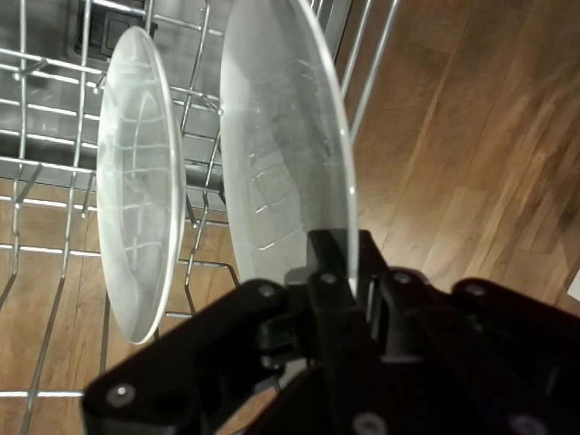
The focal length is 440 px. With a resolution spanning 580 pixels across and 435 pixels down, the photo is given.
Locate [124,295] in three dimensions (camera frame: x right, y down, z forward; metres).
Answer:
(-0.121, 0.057, 0.315)

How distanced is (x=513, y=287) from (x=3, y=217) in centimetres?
143.2

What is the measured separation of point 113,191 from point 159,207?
0.114 meters

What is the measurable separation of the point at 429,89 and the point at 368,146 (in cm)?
19.8

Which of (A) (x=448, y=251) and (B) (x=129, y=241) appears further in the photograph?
(A) (x=448, y=251)

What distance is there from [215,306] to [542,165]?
138.4cm

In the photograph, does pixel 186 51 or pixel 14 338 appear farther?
pixel 14 338

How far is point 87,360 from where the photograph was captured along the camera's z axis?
1100 mm

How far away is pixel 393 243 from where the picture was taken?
1233 mm

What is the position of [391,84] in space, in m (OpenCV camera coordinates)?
(0.237, -0.311, 1.056)

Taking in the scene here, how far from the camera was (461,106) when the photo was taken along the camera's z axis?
1134 mm

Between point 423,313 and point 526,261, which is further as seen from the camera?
point 526,261

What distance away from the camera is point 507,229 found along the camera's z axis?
52.55 inches

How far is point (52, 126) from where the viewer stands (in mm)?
715

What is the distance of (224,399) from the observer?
10.4 cm

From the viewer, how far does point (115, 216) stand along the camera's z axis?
0.343 m

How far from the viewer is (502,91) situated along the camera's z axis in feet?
3.779

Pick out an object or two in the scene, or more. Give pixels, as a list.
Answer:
- held plate (281, 139)
